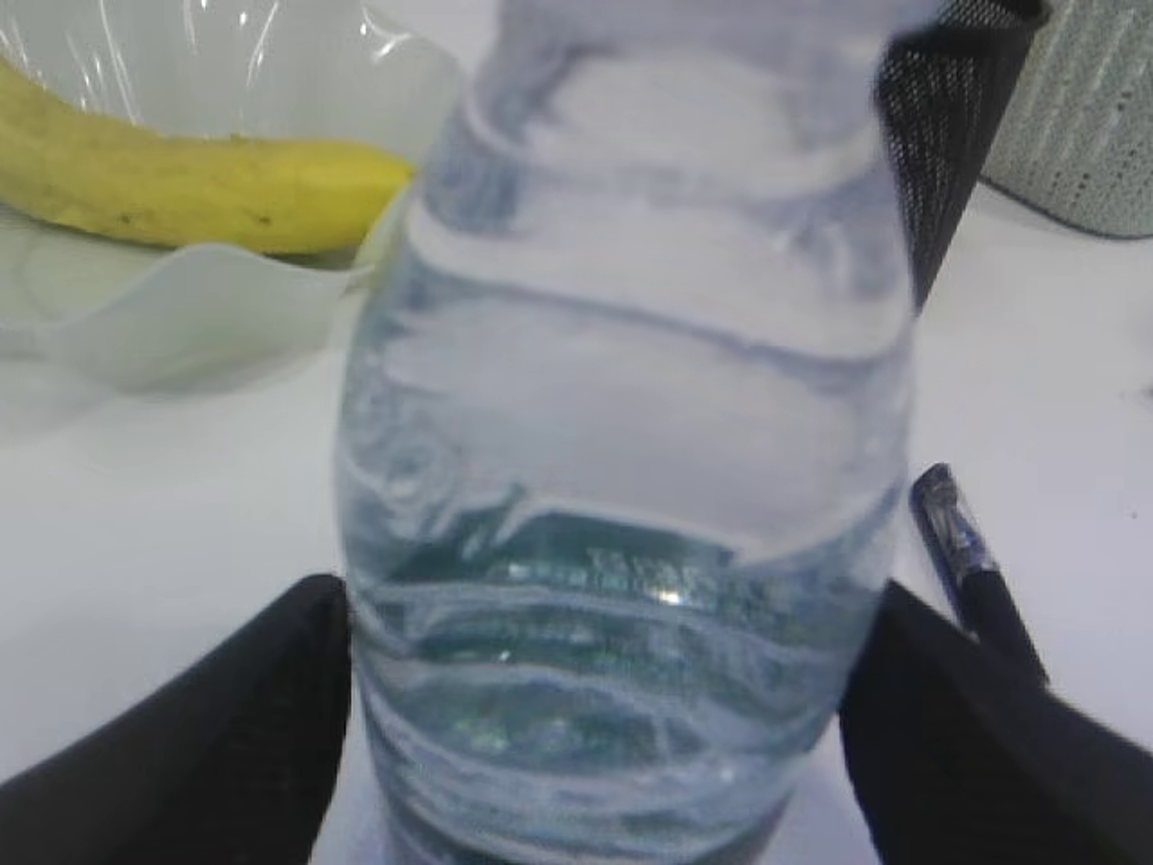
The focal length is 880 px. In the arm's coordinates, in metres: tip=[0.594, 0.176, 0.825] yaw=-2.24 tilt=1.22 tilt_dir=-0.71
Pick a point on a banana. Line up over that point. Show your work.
Banana: at (78, 170)
Where the gripper would land: (546, 861)
Offset right in the picture ≈ -0.162 m
Offset up in the picture ≈ 0.197 m
Picture right, in the arm's axes = (cos(yaw), sin(yaw)) = (cos(-2.24), sin(-2.24)) = (-0.620, -0.784)
Picture up, in the arm's axes = (-sin(yaw), cos(yaw)) = (0.784, -0.620)
Move = offset right × picture right + offset up × picture up = -0.162 × (-0.620, -0.784) + 0.197 × (0.784, -0.620) = (0.255, 0.005) m
Target = tip + move = (0.594, 0.176) + (0.255, 0.005) = (0.849, 0.181) m
Length of the move = √(0.255² + 0.005²) = 0.255 m
Already lined up (within 0.02 m)? 0.255 ≥ 0.02, so no
